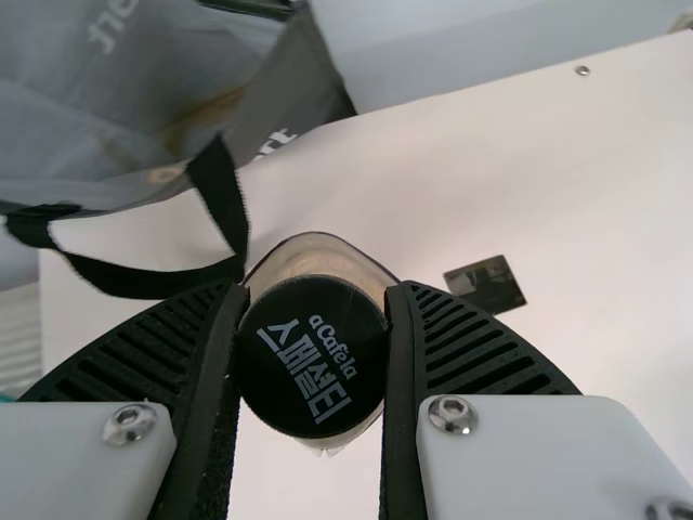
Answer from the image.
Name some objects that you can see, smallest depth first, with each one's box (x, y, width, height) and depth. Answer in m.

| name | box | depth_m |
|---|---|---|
| small dark square | [444, 256, 82, 59] | 0.384 |
| gray bag | [0, 0, 354, 290] | 0.429 |

